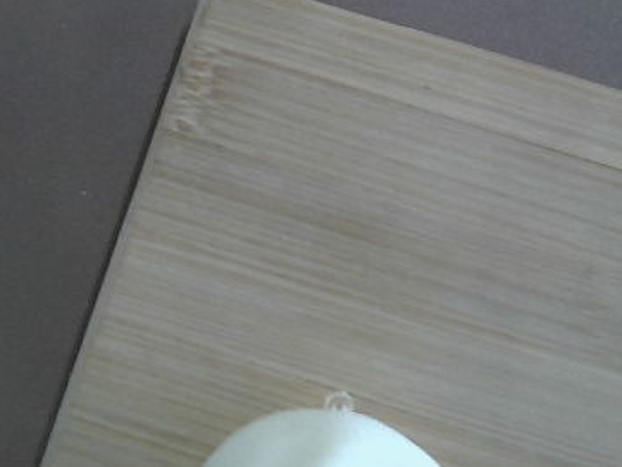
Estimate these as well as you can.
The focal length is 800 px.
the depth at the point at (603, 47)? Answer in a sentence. The camera sees the point at (603, 47) at a depth of 21.4 cm.
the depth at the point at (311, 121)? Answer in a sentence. The camera sees the point at (311, 121) at a depth of 18.9 cm.
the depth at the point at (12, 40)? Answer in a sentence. The camera sees the point at (12, 40) at a depth of 19.8 cm.
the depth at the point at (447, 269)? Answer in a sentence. The camera sees the point at (447, 269) at a depth of 18.8 cm.
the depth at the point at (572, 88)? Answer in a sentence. The camera sees the point at (572, 88) at a depth of 19.7 cm.
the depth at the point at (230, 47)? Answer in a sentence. The camera sees the point at (230, 47) at a depth of 18.9 cm.
